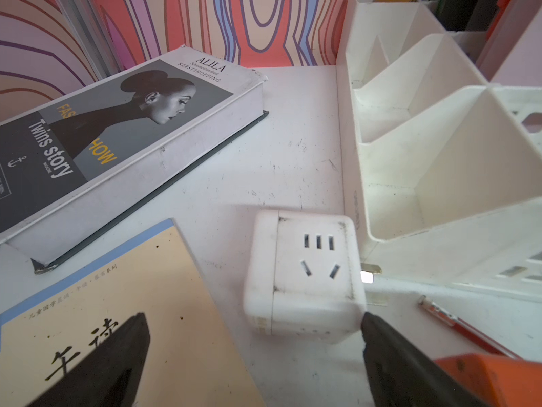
Does the end effector have to travel left to line up with the beige booklet seen at (12,358)?
Answer: yes
How far ahead of the fingertips, along the gripper's axis, is the beige booklet seen at (12,358)? Reply in plain English.
Answer: The approach depth from the fingertips to the beige booklet seen at (12,358) is about 2.6 cm.
